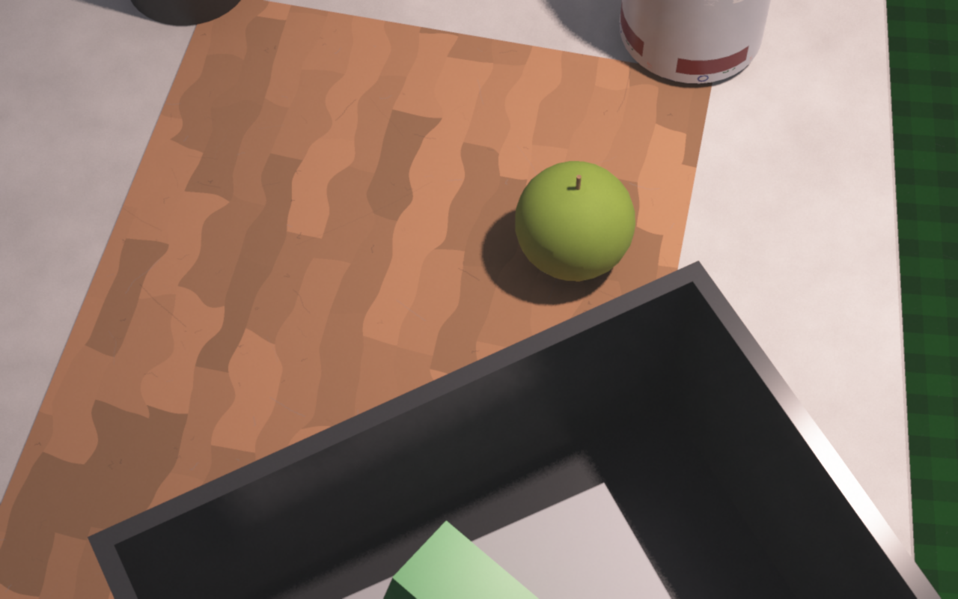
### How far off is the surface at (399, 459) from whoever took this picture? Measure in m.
0.767 metres

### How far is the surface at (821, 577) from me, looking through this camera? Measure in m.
0.773 metres

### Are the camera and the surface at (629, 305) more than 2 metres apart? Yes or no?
No

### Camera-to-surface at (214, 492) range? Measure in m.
0.712 metres

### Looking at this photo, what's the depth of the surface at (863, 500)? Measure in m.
0.711 metres

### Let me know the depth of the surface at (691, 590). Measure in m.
0.814 metres

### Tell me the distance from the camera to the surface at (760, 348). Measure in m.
0.752 metres

